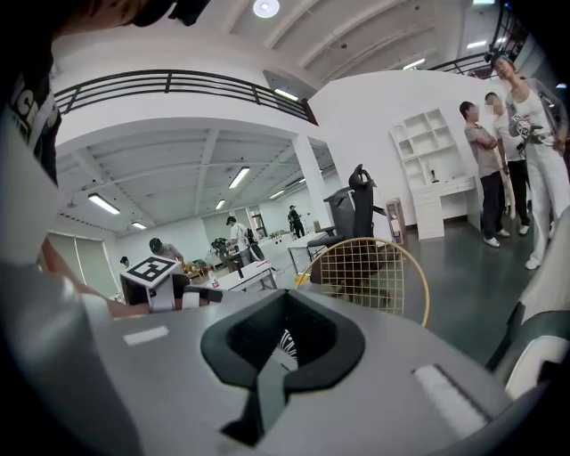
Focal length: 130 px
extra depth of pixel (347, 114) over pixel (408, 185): 38 centimetres.
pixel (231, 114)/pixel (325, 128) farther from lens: Pixel (325, 128).
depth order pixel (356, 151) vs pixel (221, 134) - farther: Pixel (356, 151).
